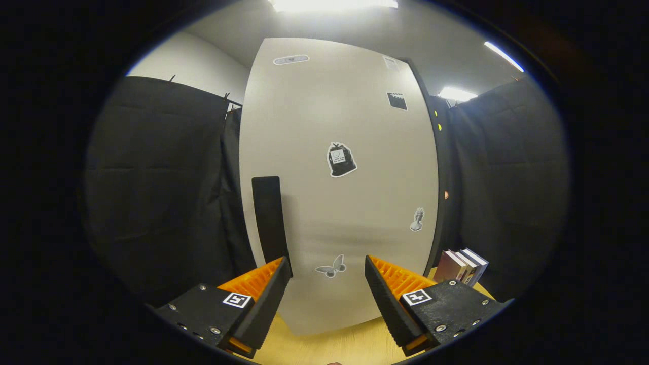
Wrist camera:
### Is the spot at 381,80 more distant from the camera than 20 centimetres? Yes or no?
Yes.

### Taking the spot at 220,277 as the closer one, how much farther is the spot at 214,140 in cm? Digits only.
19.3

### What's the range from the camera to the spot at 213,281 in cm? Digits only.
68.1

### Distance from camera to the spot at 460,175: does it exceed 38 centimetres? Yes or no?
Yes.

